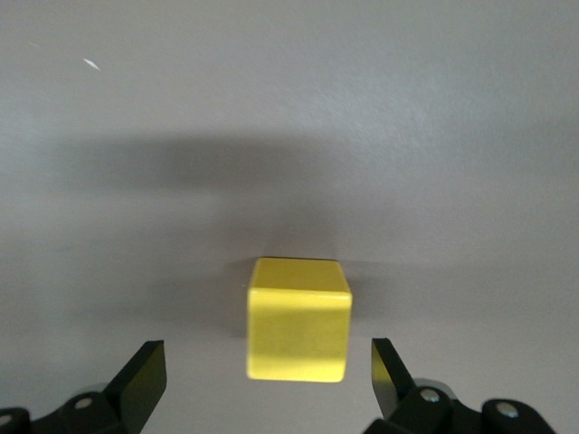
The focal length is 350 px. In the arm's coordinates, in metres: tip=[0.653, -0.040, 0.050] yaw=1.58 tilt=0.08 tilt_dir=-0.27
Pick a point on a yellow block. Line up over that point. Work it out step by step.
Yellow block: at (299, 319)
Going straight down, the gripper lands at: (269, 337)
Gap right in the image ~ 0.015 m
Gap up in the image ~ 0.010 m
Image right, in the arm's axes = (cos(yaw), sin(yaw)) = (cos(1.58), sin(1.58)) = (-0.009, 1.000)
Image up, in the arm's axes = (-sin(yaw), cos(yaw)) = (-1.000, -0.009)
Move = gap right * image right + gap up * image up = 0.015 * (-0.009, 1.000) + 0.010 * (-1.000, -0.009) = (-0.010, 0.015) m
Goal = tip + move = (0.653, -0.040) + (-0.010, 0.015) = (0.643, -0.025) m
Length of the move = sqrt((-0.010)**2 + 0.015**2) = 0.018 m
Lined up to begin with (within 0.02 m)? 0.018 < 0.02, so yes
